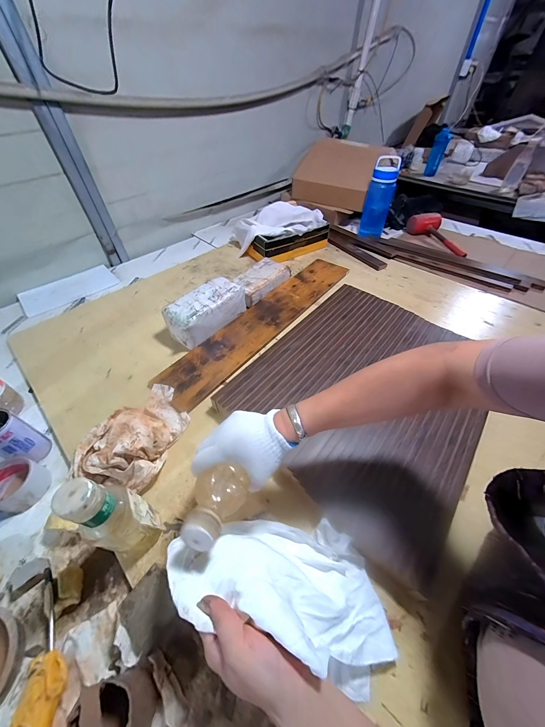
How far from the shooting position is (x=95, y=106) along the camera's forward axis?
2.741ft

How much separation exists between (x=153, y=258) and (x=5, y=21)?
612 mm

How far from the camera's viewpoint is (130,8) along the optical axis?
0.915 metres

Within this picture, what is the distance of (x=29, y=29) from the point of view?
0.647 meters

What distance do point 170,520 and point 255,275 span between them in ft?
2.248

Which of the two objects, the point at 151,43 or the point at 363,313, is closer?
the point at 363,313

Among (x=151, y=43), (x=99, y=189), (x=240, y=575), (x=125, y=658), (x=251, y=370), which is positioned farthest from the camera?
(x=151, y=43)

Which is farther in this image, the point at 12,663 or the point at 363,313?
the point at 363,313

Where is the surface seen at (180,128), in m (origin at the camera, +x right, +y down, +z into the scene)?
(-0.359, -0.915, 1.026)

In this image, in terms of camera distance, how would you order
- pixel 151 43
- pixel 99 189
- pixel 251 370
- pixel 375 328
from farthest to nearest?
1. pixel 151 43
2. pixel 99 189
3. pixel 375 328
4. pixel 251 370

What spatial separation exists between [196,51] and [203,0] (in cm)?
13.9

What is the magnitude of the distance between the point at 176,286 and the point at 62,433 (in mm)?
553

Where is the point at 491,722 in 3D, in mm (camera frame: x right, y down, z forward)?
(166, 272, 200)

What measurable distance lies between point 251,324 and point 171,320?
21.6 cm

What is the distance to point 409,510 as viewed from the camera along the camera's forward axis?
1.389 ft

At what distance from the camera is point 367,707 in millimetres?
314

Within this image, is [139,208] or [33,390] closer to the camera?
[33,390]

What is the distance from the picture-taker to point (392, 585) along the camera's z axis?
387mm

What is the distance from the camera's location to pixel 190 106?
3.354ft

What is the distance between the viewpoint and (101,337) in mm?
742

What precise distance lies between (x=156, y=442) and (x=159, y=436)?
11 millimetres

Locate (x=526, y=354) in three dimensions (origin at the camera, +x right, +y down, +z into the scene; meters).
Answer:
(0.233, -0.008, 0.242)

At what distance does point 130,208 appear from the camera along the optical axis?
0.983 m
